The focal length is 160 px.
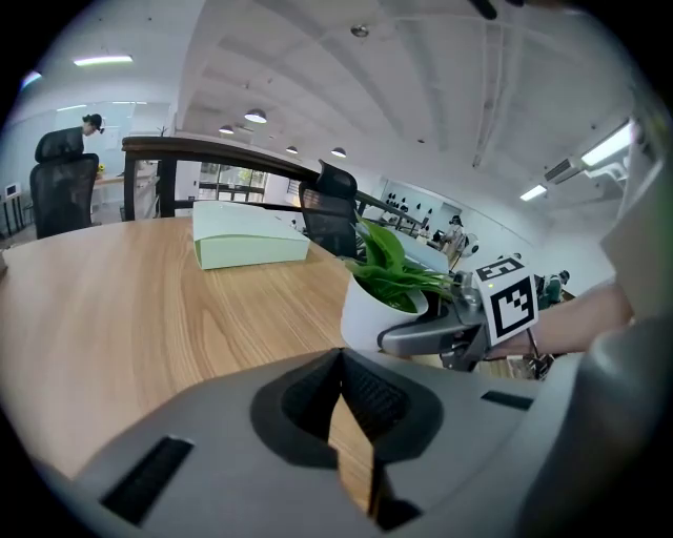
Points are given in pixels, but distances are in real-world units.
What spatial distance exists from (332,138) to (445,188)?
4339 mm

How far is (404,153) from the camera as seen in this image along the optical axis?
163.83 inches

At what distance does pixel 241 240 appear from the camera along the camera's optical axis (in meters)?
0.258

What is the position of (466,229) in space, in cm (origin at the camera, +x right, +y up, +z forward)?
(385.6, 119.0, 383.5)

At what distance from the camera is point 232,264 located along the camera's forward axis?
0.266m

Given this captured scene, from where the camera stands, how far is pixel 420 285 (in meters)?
0.174

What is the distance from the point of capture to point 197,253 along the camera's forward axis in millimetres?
214

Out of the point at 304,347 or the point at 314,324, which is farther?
the point at 314,324

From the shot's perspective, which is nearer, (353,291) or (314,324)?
(353,291)

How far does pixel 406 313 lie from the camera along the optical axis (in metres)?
0.155

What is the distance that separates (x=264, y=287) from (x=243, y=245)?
0.291ft

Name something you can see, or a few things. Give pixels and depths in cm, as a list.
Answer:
- pot [370, 314]: 16.7 cm

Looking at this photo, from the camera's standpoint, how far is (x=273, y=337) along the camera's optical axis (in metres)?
0.181

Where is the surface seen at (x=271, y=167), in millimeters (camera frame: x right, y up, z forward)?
(-291, 467, 620)

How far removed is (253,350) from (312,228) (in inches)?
25.33

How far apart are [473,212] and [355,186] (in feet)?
15.943

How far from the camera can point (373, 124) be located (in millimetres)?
3787

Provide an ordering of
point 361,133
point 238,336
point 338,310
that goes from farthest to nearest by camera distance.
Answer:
point 361,133, point 338,310, point 238,336
